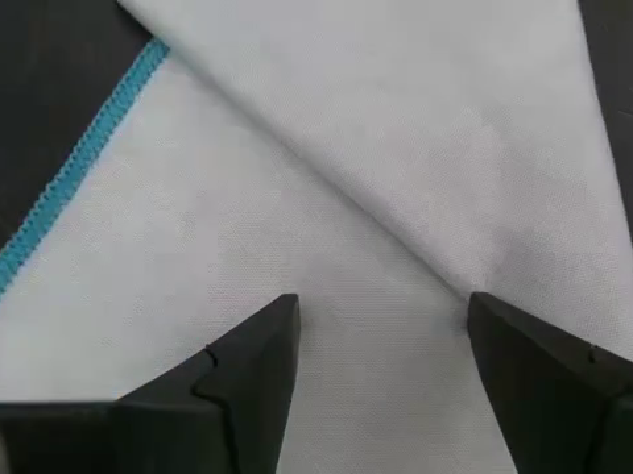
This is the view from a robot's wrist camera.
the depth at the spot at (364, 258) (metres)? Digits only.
0.11
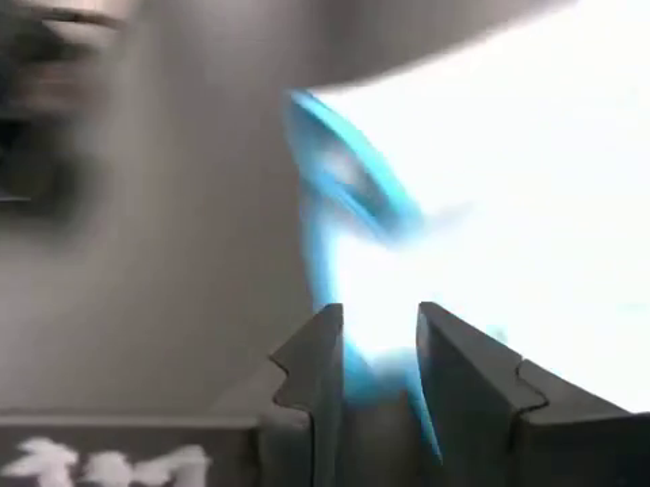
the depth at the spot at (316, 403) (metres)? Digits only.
0.06
